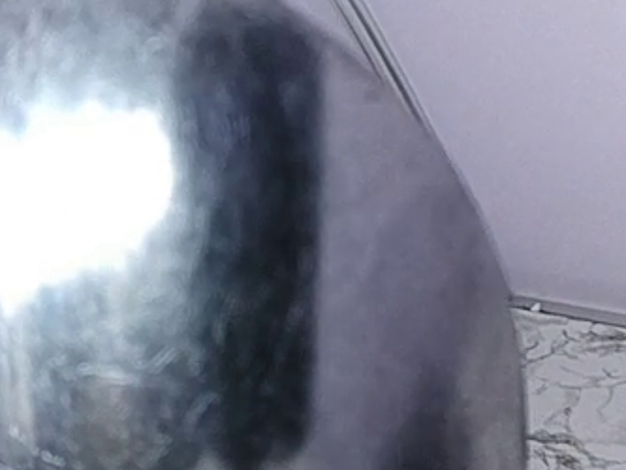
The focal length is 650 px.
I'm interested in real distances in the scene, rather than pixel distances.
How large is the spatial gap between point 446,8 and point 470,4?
0.146ft

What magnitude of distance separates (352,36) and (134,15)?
90.3 centimetres

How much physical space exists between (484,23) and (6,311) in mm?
771

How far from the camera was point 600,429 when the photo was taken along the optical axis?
647 mm

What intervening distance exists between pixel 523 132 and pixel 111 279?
0.808 metres

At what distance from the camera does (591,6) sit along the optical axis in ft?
1.977

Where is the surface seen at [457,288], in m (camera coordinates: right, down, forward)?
(0.014, 0.005, 0.062)

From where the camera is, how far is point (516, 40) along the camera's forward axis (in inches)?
28.11

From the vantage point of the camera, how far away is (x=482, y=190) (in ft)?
3.062

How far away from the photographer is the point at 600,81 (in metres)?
0.649

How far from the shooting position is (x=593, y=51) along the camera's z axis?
0.635 metres

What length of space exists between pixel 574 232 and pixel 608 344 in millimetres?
154

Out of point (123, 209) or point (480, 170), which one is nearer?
point (123, 209)

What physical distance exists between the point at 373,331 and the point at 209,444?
0.017 m

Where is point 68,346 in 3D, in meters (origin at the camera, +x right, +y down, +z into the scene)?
(-0.020, 0.009, 0.051)

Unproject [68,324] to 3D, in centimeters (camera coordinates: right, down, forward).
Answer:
(-2.0, 0.8, 5.1)

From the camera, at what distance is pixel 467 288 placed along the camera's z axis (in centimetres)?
6.3

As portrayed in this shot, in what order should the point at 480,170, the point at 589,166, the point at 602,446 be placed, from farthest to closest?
the point at 480,170 > the point at 589,166 > the point at 602,446

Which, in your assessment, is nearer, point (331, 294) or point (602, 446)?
point (331, 294)

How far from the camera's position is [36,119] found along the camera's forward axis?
0.052 m

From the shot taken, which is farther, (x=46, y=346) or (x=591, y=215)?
(x=591, y=215)

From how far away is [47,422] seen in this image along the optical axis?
5.2cm

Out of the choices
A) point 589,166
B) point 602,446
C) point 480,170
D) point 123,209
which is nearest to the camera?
point 123,209
